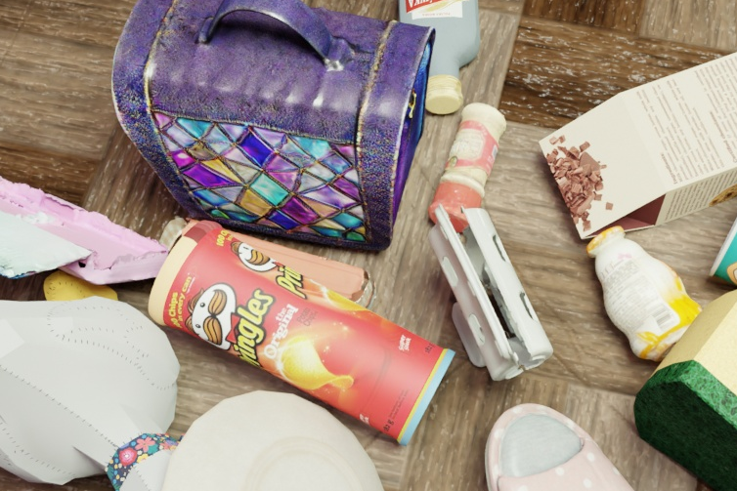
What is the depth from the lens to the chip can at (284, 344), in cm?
67.7
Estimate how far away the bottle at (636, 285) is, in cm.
71.0
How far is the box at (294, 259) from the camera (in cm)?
73.9
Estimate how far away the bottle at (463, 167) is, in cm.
76.1
